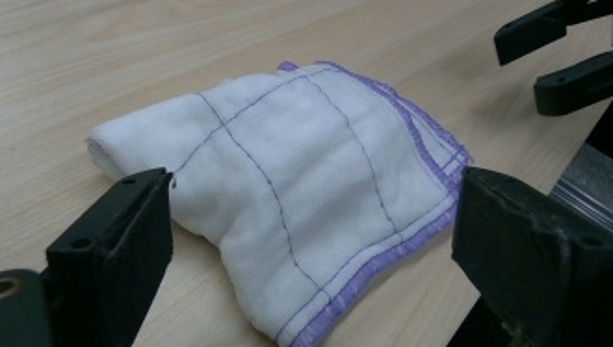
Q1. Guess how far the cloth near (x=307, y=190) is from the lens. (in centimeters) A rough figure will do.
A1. 16 centimeters

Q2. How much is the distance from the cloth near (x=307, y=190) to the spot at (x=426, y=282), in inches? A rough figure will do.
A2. 3 inches

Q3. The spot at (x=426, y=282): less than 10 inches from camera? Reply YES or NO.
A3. YES

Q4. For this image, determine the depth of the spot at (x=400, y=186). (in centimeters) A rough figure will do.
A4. 18 centimeters

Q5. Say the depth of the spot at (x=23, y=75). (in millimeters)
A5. 200 millimeters

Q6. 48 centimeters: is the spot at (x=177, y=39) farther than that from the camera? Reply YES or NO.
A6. NO

